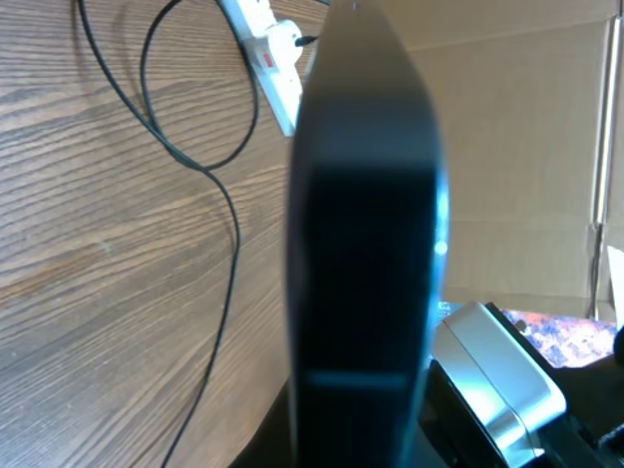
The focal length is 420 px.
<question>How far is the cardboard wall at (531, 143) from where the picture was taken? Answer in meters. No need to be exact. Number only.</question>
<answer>0.85</answer>
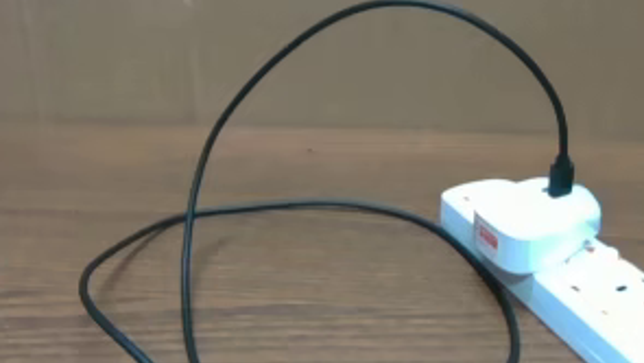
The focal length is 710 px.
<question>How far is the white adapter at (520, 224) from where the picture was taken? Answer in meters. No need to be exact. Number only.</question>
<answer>0.39</answer>
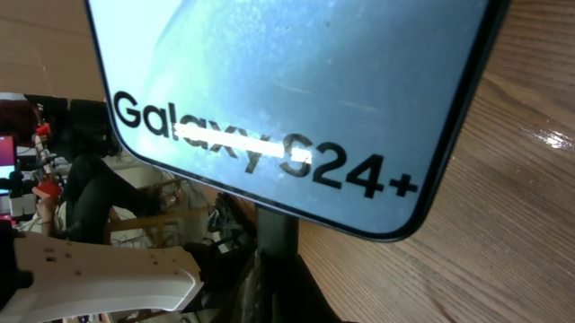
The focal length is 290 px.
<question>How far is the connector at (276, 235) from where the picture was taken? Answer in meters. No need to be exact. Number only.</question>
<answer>0.09</answer>
